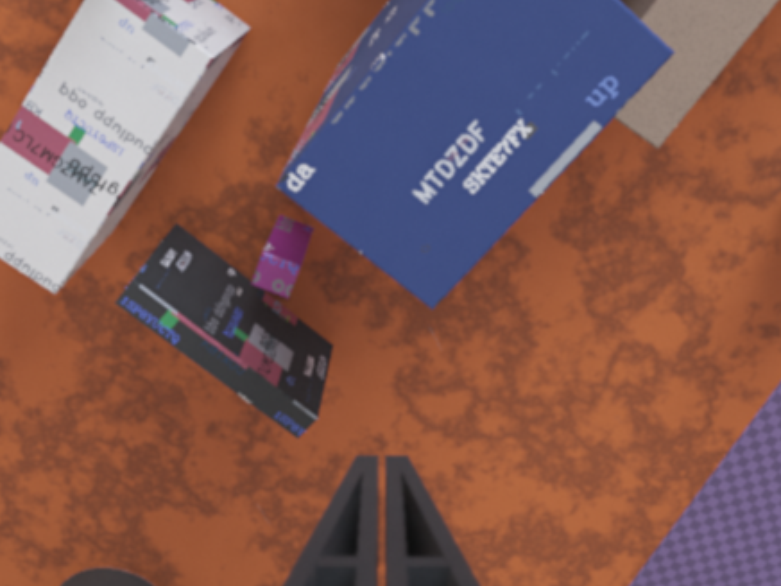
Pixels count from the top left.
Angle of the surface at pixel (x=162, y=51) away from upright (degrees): 90
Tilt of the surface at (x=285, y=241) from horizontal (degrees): 90
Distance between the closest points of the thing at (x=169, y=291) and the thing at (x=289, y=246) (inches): 0.9
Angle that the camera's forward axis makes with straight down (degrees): 23
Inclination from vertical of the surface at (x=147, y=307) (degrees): 89
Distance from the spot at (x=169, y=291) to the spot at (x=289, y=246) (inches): 2.3
